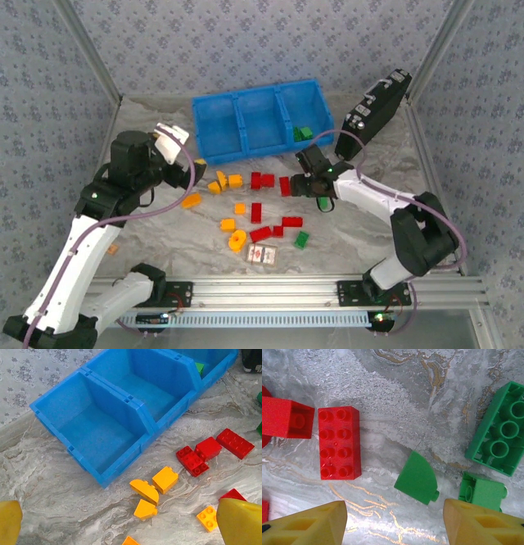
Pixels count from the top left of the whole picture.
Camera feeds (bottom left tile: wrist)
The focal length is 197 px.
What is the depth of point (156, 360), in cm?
46.7
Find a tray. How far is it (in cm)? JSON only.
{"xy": [103, 479], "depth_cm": 36.7}
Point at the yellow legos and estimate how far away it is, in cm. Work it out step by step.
Location: (165, 479)
Opposite edges: (158, 471), (172, 486)
Span in the image = √((172 - 158)² + (486 - 471)²) = 21 px
Real span ≈ 3.7 cm
Depth = focal length · real span / span in the image = 197 · 3.7 / 21 = 34.7 cm
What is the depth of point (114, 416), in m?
0.49
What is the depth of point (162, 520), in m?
0.36
